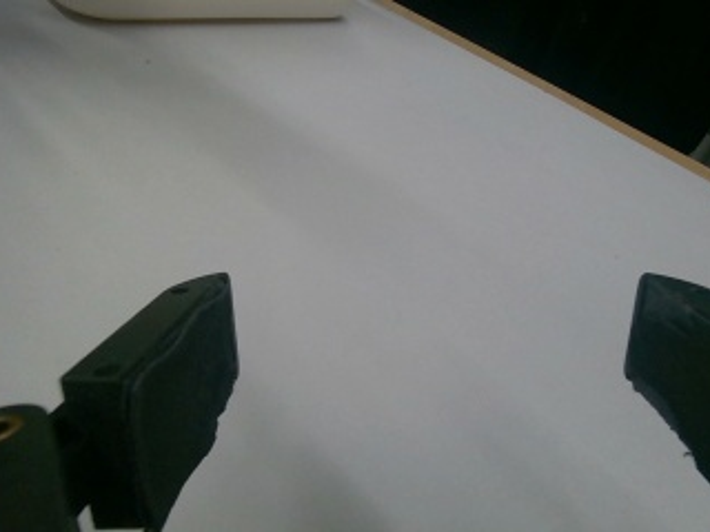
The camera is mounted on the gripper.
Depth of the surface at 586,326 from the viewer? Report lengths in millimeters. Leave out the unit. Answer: 202
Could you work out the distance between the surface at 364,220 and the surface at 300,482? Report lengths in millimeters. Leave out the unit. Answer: 125
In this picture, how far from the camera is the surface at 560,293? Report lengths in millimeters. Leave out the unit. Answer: 215
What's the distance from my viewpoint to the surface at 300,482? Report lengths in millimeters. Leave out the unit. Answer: 134
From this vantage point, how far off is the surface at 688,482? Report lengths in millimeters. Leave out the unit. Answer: 154
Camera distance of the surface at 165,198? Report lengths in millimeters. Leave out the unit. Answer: 211
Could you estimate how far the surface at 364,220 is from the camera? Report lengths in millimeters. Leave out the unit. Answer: 227
